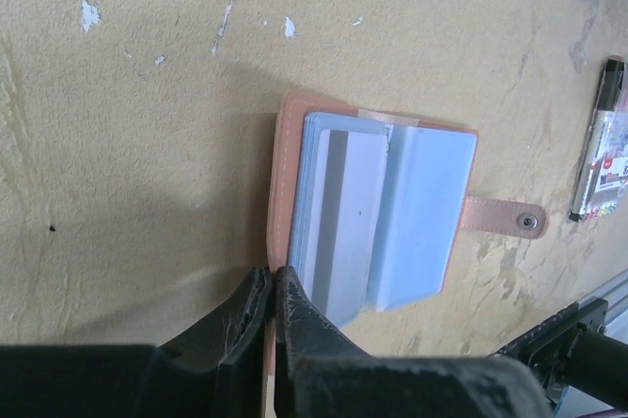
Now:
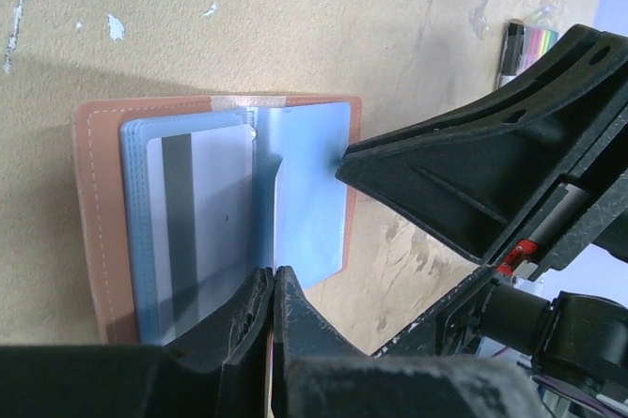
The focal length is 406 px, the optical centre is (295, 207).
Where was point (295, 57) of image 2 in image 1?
[417, 69]
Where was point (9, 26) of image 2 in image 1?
[221, 19]
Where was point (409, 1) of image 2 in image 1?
[516, 30]
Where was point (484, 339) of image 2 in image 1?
[570, 388]
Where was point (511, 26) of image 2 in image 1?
[610, 63]
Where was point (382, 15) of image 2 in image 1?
[491, 40]
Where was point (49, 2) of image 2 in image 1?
[249, 3]
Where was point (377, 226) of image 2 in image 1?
[471, 243]
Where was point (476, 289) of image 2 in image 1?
[561, 331]
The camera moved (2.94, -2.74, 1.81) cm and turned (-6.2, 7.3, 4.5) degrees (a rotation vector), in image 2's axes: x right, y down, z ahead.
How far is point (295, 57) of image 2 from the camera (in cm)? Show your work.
Same point in image 1: (417, 69)
Lens distortion: small
Without the rotation = (417, 69) rotated by (6.2, -7.3, -4.5) degrees = (354, 15)
Disparity in x = 354 - 295 = 59 px
Pixels from centre = 354 - 295 = 59 px
Depth = (focal length × move right - pixels from centre × move ahead) / disparity = (406 × 2.94 - 59 × 1.81) / 59 = (1193.64 - 106.79) / 59 = 1086.85 / 59 = 18.4 cm
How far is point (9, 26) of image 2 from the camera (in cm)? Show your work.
Same point in image 1: (221, 19)
Lens distortion: small
Without the rotation = (221, 19) rotated by (6.2, -7.3, -4.5) degrees = (142, -36)
Disparity in x = 142 - 9 = 133 px
Pixels from centre = 142 - 295 = -153 px
Depth = (focal length × move right - pixels from centre × move ahead) / disparity = (406 × 2.94 - (-153) × 1.81) / 133 = (1193.64 - (-276.93)) / 133 = 1470.57 / 133 = 11.1 cm
